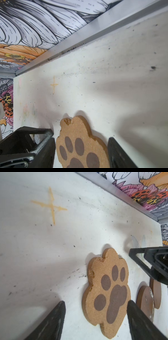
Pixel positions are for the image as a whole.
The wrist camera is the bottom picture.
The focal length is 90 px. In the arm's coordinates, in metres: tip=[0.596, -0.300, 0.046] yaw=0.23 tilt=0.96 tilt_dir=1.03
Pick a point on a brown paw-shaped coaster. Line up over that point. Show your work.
Brown paw-shaped coaster: at (107, 291)
Going straight down, the gripper lands at: (79, 301)
Offset right in the image: about 0.047 m
Offset up in the image: about 0.004 m
Image right, in the arm's axes = (cos(yaw), sin(yaw)) = (cos(0.23), sin(0.23)) = (0.974, 0.228)
Image up, in the arm's axes = (-sin(yaw), cos(yaw)) = (-0.228, 0.974)
Move = offset right * image right + offset up * image up = 0.047 * (0.974, 0.228) + 0.004 * (-0.228, 0.974) = (0.045, 0.015) m
New position = tip + move = (0.596, -0.300) + (0.045, 0.015) = (0.641, -0.285) m
Distance to move = sqrt(0.045^2 + 0.015^2) = 0.047 m
Lined up before the move (within 0.02 m)? 0.047 >= 0.02, so no
